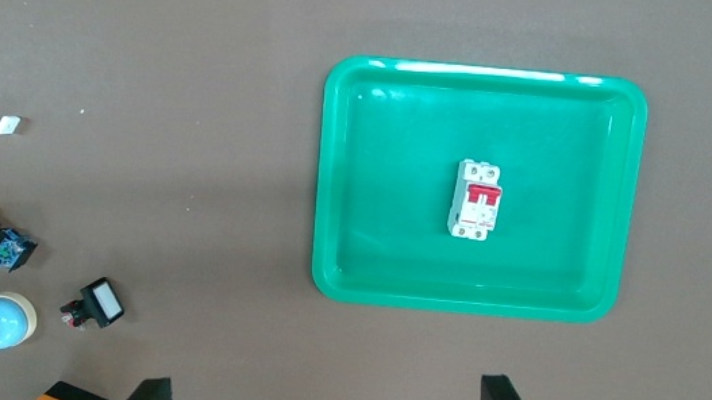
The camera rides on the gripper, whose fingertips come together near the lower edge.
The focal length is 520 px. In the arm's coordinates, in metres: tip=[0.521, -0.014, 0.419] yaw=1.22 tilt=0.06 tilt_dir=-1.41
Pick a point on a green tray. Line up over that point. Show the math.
Green tray: pixel (466, 302)
Where the gripper would land: (367, 193)
Offset right in the picture ≈ 0.107 m
Offset up in the picture ≈ -0.115 m
Picture right, in the arm's axes = (cos(yaw), sin(yaw)) = (cos(1.22), sin(1.22)) = (0.344, 0.939)
Picture up, in the arm's axes = (-sin(yaw), cos(yaw)) = (-0.939, 0.344)
Move = offset right × picture right + offset up × picture up = 0.107 × (0.344, 0.939) + (-0.115) × (-0.939, 0.344) = (0.145, 0.061) m
New position = tip + move = (0.521, -0.014) + (0.145, 0.061) = (0.666, 0.047) m
Length of the move = √(0.145² + 0.061²) = 0.157 m
Lined up to begin with (within 0.02 m)? 0.157 ≥ 0.02, so no
